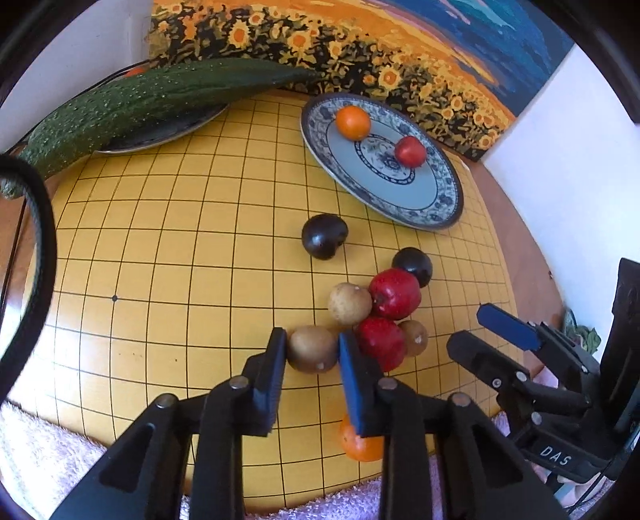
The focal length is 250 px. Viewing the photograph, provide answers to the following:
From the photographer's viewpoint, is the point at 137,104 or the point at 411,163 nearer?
the point at 137,104

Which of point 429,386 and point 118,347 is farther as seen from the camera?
point 429,386

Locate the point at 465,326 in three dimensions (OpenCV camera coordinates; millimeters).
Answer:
(133, 46, 174)

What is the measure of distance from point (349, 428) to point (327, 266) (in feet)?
0.32

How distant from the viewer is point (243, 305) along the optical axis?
0.13m

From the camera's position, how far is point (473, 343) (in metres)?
0.11

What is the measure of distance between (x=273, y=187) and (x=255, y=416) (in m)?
0.14

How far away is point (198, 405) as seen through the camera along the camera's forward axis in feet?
0.23

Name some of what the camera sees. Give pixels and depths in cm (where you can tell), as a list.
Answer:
- orange [360,445]: 9.6 cm
- long cucumber [140,104]: 10.4 cm
- brown round fruit [310,349]: 10.7 cm
- dark plum [413,265]: 14.8 cm
- pink towel [40,440]
- yellow grid board [159,280]: 11.9 cm

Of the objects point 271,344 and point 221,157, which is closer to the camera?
point 271,344

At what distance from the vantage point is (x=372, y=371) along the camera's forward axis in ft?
0.29

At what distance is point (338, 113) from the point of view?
0.596ft

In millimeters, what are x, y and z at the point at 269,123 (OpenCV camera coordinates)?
(-35, -133, 187)

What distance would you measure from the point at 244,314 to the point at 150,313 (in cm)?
5.4

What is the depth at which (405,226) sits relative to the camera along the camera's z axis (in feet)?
0.62

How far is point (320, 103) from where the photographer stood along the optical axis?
194 millimetres

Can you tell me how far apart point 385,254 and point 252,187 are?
0.10 metres

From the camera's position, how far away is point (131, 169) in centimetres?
13.4
